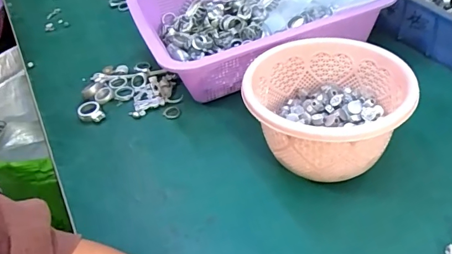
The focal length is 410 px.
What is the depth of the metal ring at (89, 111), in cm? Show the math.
Endpoints: (77, 114), (105, 114)
True span ≈ 3.3 cm
Span in pixels = 105 - 77 = 28 px
Distance = focal length × true span / span in pixels = 410 × 3.3 / 28 = 48.3 cm
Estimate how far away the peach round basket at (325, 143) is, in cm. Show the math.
Endpoints: (242, 99), (419, 99)
True span ≈ 16.9 cm
Span in pixels = 419 - 242 = 177 px
Distance = focal length × true span / span in pixels = 410 × 16.9 / 177 = 39.1 cm
